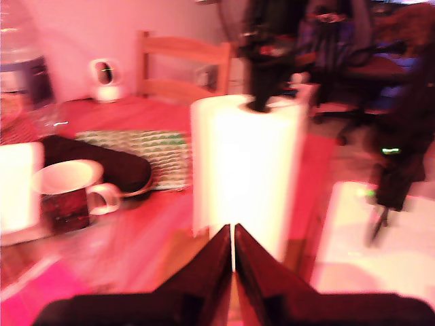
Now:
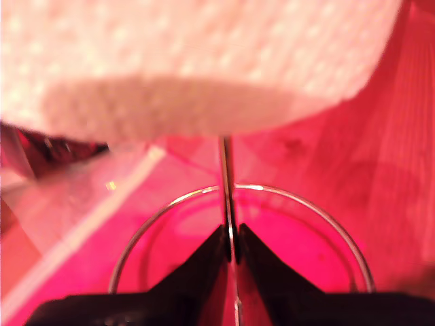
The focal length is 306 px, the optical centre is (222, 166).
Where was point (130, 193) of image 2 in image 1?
[100, 251]
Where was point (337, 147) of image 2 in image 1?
hidden
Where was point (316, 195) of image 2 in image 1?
hidden
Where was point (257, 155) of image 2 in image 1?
[175, 237]
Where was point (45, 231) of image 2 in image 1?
[49, 267]
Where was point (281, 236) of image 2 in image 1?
hidden
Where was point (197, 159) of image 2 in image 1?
[141, 236]
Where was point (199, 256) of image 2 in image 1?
on the gripper
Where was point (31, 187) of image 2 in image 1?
[41, 242]
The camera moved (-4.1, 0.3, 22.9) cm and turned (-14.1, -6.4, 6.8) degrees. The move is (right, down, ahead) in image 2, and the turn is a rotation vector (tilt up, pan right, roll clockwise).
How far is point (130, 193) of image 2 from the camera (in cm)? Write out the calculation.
Match in image 1: (100, 251)
Lens distortion: small
With the camera's turn undone = (100, 251) rotated by (14.1, 6.4, -6.8) degrees = (148, 183)
Shift in x = 148 − 130 = 18 px
Pixels from centre = 148 − 222 = -74 px
Depth = (focal length × move right − pixels from centre × move ahead) ÷ shift = (306 × (-4.1) − (-74) × 22.9) ÷ 18 = (-1254.6 − (-1694.6)) ÷ 18 = 440 ÷ 18 = 24.4 cm
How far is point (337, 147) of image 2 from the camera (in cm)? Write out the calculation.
Match in image 1: hidden, so can't triangulate
Depth ≈ 24.8 cm
